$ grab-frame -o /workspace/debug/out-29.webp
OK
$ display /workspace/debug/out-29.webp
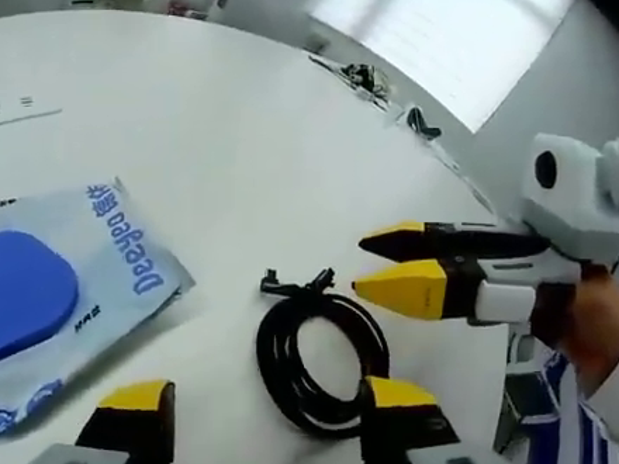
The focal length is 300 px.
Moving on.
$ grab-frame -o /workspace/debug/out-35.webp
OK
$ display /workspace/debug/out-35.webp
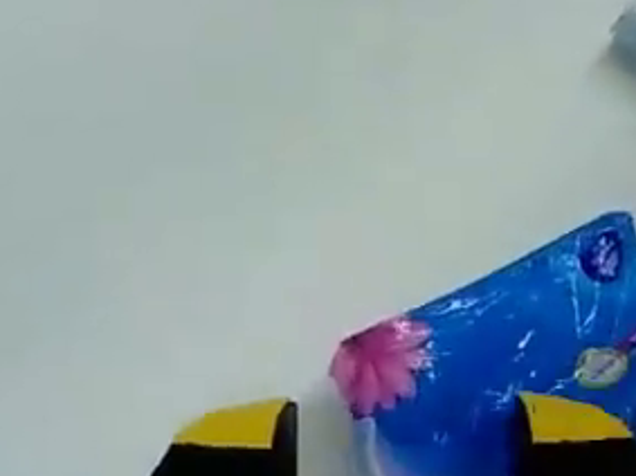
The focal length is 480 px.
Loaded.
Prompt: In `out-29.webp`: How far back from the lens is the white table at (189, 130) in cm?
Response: 28.7 cm or so.

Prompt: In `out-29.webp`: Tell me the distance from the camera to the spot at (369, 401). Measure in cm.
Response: Roughly 9.1 cm from the viewpoint.

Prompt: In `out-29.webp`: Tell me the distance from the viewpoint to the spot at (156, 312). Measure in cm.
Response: Maybe 13.0 cm.

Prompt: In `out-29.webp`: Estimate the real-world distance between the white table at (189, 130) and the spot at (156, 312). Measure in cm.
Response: Approximately 22.3 cm.

